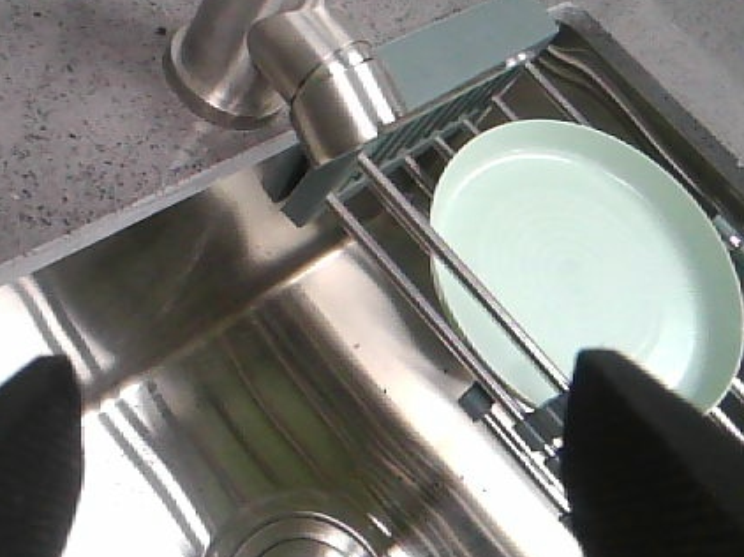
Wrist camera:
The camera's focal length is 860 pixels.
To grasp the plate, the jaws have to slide right.
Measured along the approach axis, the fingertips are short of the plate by 348 millimetres.
